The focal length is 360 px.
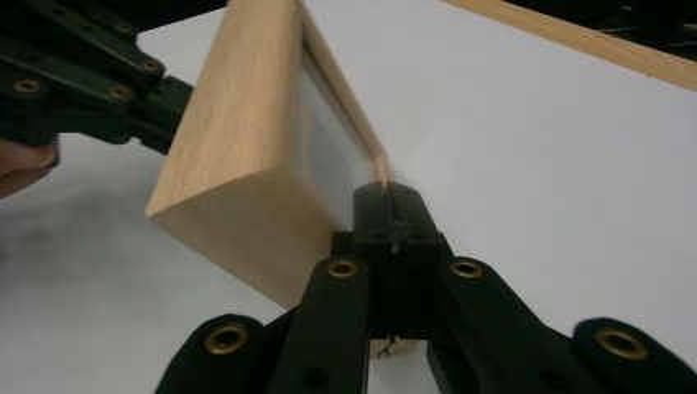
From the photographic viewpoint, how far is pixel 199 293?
0.610ft

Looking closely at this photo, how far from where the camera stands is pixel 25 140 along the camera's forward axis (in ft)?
0.362

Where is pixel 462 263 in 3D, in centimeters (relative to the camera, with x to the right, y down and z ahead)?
(2.4, 1.4, 7.5)

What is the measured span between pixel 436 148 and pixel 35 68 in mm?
212

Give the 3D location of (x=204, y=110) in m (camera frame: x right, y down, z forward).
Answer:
(-0.037, -0.022, 0.092)

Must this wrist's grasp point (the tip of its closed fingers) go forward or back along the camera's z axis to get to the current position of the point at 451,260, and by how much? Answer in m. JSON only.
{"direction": "back", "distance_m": 0.036}

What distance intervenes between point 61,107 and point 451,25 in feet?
1.196

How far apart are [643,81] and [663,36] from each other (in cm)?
139.8

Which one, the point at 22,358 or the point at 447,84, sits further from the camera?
the point at 447,84

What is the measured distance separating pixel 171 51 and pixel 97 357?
12.19 inches

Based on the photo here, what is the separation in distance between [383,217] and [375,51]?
297 millimetres

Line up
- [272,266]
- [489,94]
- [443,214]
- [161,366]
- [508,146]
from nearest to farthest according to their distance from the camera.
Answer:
[272,266] < [161,366] < [443,214] < [508,146] < [489,94]

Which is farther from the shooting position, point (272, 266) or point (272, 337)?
point (272, 266)

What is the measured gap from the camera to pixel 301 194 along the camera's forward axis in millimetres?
77

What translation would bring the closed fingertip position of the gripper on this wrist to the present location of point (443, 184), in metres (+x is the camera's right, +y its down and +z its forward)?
(0.052, -0.014, 0.115)

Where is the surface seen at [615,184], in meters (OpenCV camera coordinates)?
(0.166, -0.007, 0.219)

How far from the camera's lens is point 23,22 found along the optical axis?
0.125 m

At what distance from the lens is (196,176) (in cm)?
9.4

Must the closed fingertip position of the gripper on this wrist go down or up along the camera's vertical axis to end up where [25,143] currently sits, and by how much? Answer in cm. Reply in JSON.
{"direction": "up", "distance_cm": 2.3}

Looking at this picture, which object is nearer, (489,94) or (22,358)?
(22,358)

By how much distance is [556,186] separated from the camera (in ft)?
0.726

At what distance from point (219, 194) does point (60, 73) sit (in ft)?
0.234

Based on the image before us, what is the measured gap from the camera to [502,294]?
65mm

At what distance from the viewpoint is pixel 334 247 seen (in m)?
0.087

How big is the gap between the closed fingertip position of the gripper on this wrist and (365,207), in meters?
0.019

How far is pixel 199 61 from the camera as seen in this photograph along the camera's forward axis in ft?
1.152

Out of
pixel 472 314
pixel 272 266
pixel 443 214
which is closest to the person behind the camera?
pixel 472 314
